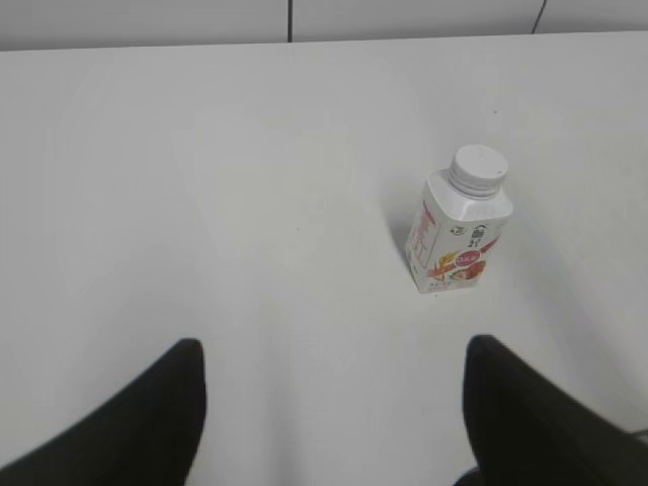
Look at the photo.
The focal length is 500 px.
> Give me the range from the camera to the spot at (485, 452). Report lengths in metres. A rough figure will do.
0.10 metres
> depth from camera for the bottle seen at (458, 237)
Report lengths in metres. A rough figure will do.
0.31 metres
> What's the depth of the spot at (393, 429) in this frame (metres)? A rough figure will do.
0.29 metres
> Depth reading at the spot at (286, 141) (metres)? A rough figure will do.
0.47 metres
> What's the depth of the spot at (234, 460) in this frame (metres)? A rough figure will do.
0.27 metres
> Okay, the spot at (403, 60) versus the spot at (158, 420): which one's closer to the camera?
The spot at (158, 420)
